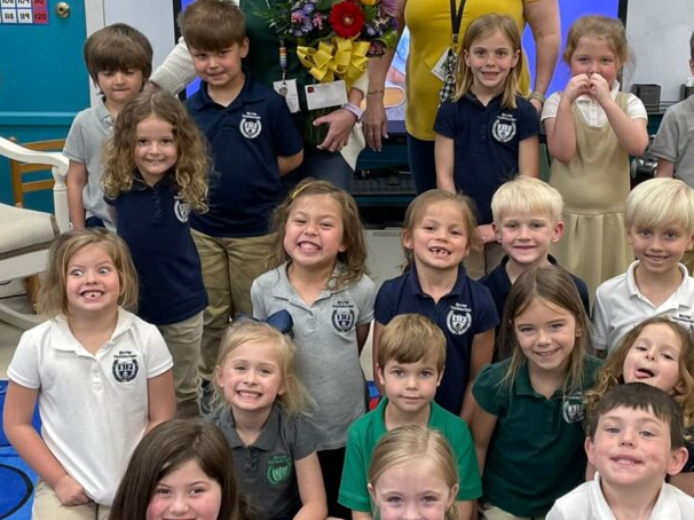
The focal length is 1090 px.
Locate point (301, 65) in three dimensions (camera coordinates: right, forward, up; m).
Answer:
(-0.13, 3.32, 0.58)

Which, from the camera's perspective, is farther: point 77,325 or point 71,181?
point 71,181

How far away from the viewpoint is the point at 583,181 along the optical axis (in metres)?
3.33

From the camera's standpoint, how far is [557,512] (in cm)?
216

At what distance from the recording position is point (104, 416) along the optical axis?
271 centimetres

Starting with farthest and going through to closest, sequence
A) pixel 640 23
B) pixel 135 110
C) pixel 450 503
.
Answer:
pixel 640 23 > pixel 135 110 > pixel 450 503

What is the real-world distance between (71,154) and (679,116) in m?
1.95

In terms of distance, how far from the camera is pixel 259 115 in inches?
128

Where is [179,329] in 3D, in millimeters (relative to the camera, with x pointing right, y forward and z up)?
(-486, 3216, -202)

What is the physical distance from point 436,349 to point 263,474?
52 cm

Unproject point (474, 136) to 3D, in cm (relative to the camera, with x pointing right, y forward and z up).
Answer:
(38, 323, 36)

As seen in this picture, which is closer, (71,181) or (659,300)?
(659,300)

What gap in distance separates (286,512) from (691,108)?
1.87 m

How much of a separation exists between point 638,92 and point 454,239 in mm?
2313

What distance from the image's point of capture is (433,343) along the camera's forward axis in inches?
95.9

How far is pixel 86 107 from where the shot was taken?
5051 mm

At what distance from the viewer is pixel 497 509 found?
268 centimetres

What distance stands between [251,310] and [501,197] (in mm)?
991

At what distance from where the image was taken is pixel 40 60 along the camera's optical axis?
501 centimetres

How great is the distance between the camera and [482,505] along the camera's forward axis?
2718mm

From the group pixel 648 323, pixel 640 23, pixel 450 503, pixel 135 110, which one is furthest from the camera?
pixel 640 23

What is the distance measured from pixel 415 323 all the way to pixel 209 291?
114 cm
